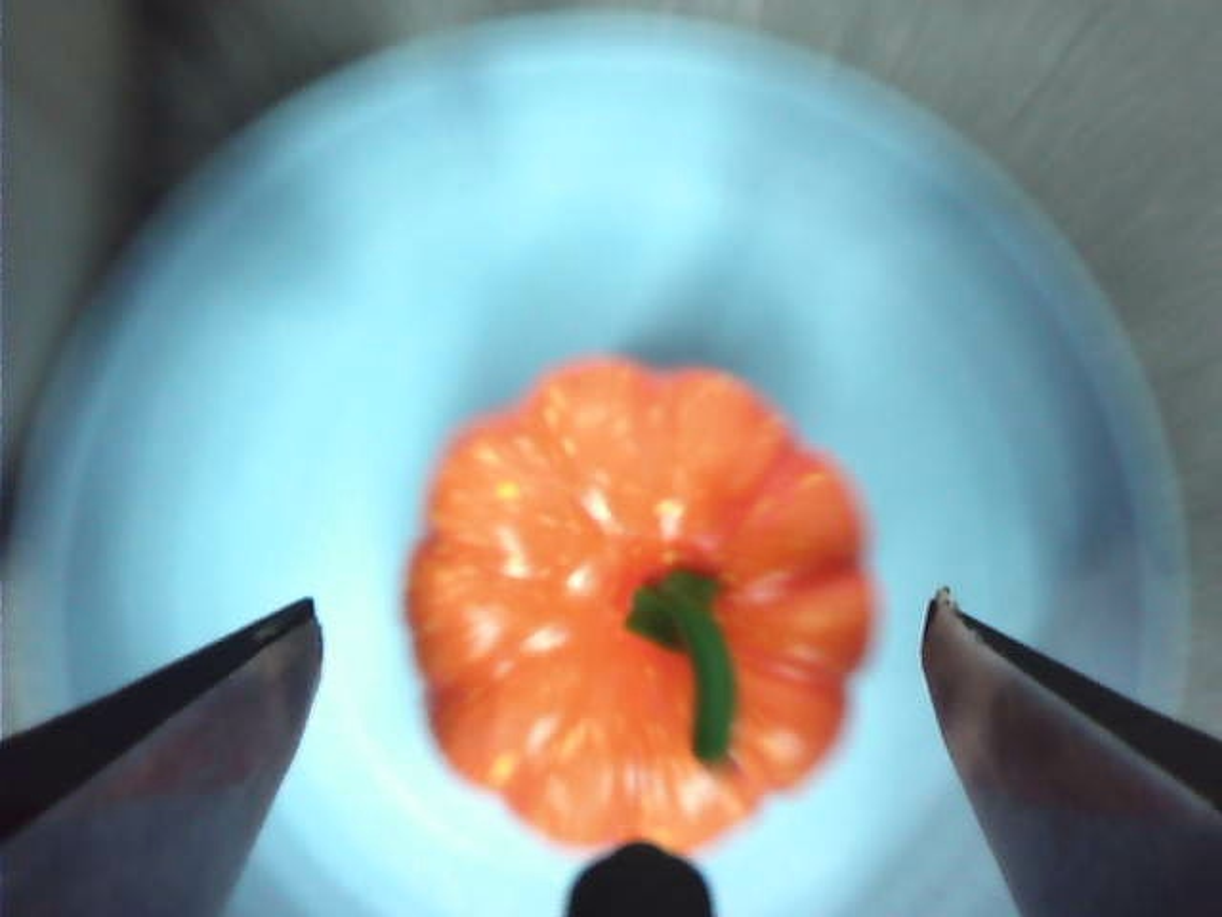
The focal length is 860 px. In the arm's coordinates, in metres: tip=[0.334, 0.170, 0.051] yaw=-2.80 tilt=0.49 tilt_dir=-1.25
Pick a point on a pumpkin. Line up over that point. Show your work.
Pumpkin: pixel (640, 595)
Spot straight below the gripper: (625, 622)
Error right in the image ~ 0.002 m
Error up in the image ~ 0.005 m
Image right, in the arm's axes = (cos(yaw), sin(yaw)) = (cos(-2.80), sin(-2.80)) = (-0.942, -0.335)
Image up, in the arm's axes = (-sin(yaw), cos(yaw)) = (0.335, -0.942)
Move = error right * image right + error up * image up = 0.002 * (-0.942, -0.335) + 0.005 * (0.335, -0.942) = (0.000, -0.005) m
New position = tip + move = (0.334, 0.170) + (0.000, -0.005) = (0.334, 0.165) m
Distance to move = sqrt(0.000**2 + (-0.005)**2) = 0.005 m
Lined up already (within 0.02 m)? 0.005 < 0.02, so yes
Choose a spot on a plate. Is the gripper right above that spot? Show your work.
Plate: pixel (289, 383)
Spot straight below the gripper: (625, 622)
Error right in the image ~ -0.066 m
Error up in the image ~ 0.044 m
Image right, in the arm's axes = (cos(yaw), sin(yaw)) = (cos(-2.80), sin(-2.80)) = (-0.942, -0.335)
Image up, in the arm's axes = (-sin(yaw), cos(yaw)) = (0.335, -0.942)
Move = error right * image right + error up * image up = -0.066 * (-0.942, -0.335) + 0.044 * (0.335, -0.942) = (0.077, -0.019) m
New position = tip + move = (0.334, 0.170) + (0.077, -0.019) = (0.411, 0.151) m
Distance to move = sqrt(0.077**2 + (-0.019)**2) = 0.079 m
Lined up (within 0.02 m)? 0.079 >= 0.02, so no
